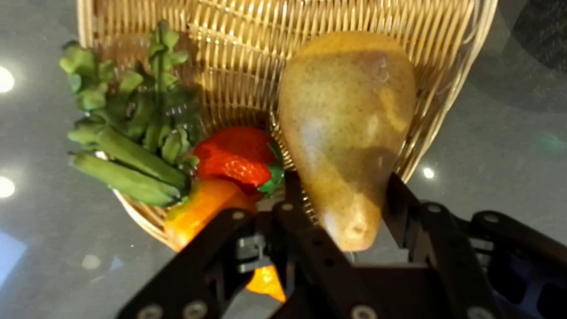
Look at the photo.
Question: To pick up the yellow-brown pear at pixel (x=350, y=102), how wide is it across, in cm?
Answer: 5.5 cm.

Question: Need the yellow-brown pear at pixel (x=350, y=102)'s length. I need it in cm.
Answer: 8.0 cm.

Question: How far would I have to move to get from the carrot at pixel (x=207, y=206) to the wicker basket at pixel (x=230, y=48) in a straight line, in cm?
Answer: 8.9 cm.

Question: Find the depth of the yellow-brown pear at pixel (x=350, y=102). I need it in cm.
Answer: 13.0 cm.

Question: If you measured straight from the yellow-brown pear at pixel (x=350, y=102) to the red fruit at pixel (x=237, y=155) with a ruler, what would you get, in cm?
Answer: 6.3 cm.

